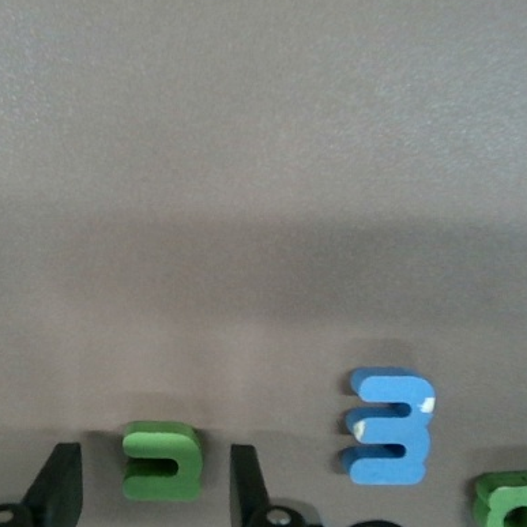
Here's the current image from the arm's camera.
the small green letter @ (165, 463) width (real)	2.4 centimetres
